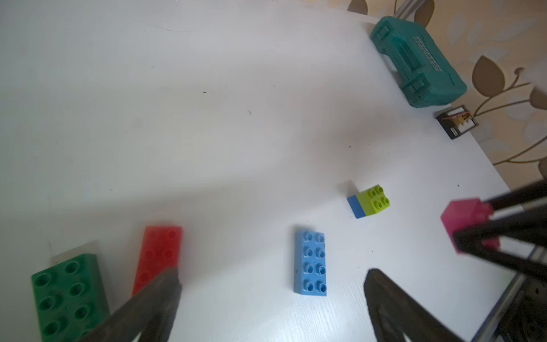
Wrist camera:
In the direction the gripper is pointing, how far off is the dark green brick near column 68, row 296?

0.026 metres

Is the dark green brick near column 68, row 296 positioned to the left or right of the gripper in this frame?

left

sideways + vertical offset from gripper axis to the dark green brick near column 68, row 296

left: 0.154 metres, down: 0.057 metres

